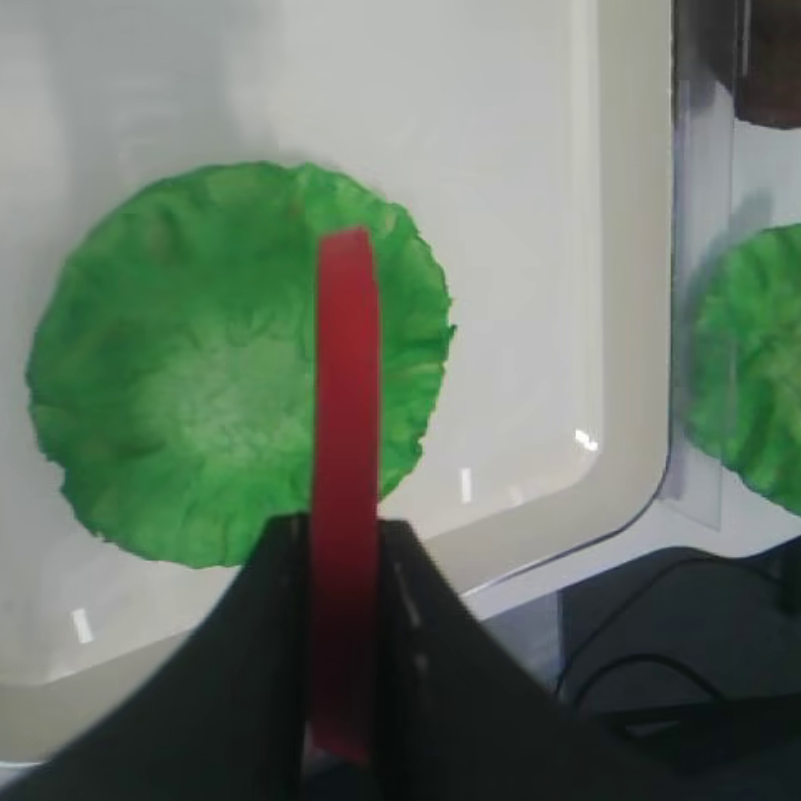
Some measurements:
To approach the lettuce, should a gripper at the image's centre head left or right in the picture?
Left.
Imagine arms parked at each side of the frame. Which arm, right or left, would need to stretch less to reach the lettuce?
Left.
